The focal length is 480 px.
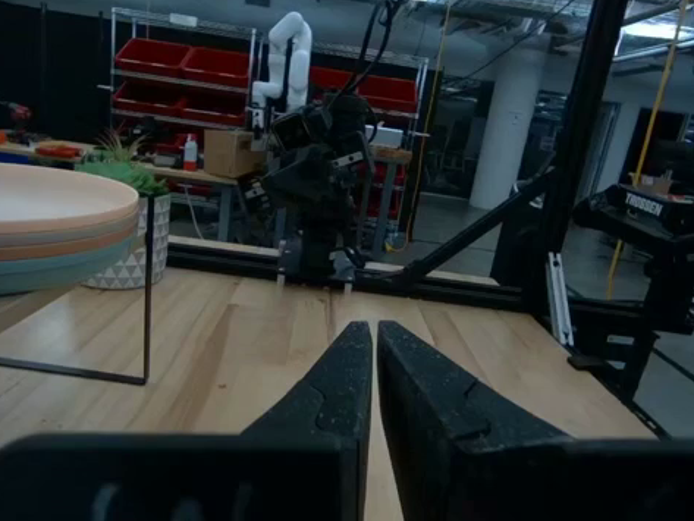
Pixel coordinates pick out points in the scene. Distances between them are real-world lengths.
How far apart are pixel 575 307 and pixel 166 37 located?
408.6cm

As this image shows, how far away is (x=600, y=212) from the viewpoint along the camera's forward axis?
3.198 ft

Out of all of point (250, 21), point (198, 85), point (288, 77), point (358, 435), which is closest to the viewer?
point (358, 435)

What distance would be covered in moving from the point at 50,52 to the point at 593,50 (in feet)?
13.11

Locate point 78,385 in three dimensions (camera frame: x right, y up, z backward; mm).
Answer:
(-243, -113, -421)

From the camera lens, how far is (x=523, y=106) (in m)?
4.78

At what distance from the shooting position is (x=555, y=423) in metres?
0.49

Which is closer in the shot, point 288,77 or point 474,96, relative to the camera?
point 288,77

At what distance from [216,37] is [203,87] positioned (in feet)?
2.22

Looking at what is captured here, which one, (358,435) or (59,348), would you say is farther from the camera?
(59,348)

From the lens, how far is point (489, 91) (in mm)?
4772

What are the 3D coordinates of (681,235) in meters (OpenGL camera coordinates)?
(0.547, 0.041, -0.783)

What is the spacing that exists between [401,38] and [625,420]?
15.535 ft

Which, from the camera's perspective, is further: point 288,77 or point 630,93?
point 630,93

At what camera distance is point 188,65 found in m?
3.60

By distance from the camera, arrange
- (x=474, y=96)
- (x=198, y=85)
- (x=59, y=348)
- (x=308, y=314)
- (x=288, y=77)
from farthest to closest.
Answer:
(x=474, y=96) → (x=198, y=85) → (x=288, y=77) → (x=308, y=314) → (x=59, y=348)

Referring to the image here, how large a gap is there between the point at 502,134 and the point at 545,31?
1090 mm

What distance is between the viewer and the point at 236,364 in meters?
0.50

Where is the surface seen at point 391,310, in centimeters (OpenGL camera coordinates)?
(6.7, -7.6, -72.9)

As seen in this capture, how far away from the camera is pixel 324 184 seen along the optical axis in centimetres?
57.7

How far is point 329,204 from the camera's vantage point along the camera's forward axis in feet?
2.37

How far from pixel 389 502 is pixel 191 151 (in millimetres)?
2797

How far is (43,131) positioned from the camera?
3.51 metres
